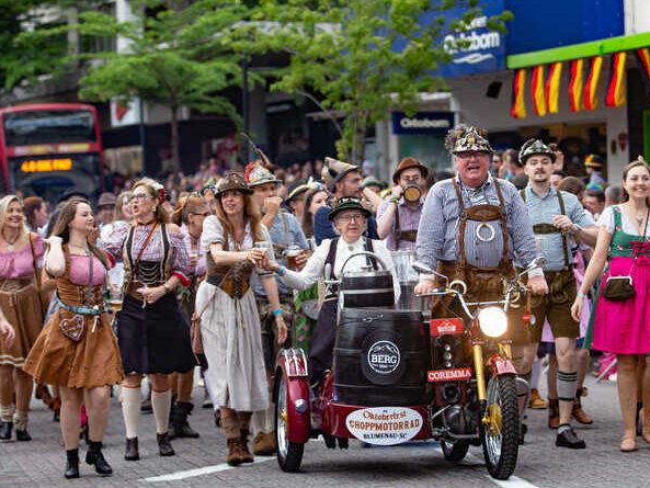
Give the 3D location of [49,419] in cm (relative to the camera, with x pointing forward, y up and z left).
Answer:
(1392, -166, 260)

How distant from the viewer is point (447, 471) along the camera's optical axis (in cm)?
934

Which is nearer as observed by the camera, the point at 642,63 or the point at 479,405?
the point at 479,405

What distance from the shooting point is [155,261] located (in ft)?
35.3

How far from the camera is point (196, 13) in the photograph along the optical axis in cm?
4034

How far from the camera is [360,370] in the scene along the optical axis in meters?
9.04

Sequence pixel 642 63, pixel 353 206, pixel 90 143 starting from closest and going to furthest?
1. pixel 353 206
2. pixel 642 63
3. pixel 90 143

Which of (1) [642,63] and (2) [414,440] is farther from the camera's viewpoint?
(1) [642,63]

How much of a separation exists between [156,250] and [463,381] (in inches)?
113

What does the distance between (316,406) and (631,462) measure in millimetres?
2068

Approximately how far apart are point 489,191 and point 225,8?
30761mm

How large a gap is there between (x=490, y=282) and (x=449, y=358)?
0.70 m

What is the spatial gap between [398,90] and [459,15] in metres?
2.70

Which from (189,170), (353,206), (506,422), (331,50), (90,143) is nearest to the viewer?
(506,422)

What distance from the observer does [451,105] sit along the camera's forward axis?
3202 cm

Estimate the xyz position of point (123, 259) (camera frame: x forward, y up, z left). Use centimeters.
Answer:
(1085, -11, 149)

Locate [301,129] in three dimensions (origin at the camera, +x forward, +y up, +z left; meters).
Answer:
(43.74, 3.40, 0.69)

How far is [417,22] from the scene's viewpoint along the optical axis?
87.7ft

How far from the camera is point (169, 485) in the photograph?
30.6 feet

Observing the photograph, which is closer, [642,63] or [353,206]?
[353,206]

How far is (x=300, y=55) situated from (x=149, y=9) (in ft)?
58.5

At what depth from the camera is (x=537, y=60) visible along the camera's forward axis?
84.0 feet

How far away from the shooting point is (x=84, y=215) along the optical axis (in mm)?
10412
